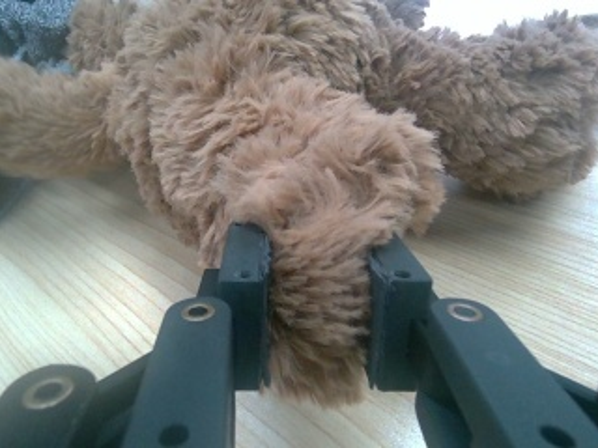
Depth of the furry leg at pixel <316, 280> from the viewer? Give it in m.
Around 0.085 m
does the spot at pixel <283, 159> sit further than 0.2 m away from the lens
No
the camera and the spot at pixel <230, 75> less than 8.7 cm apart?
No
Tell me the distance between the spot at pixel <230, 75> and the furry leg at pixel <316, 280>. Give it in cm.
Around 7.8 cm
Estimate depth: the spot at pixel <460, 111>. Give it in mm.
Around 175 mm
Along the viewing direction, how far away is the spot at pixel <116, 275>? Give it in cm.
Around 21.2 cm
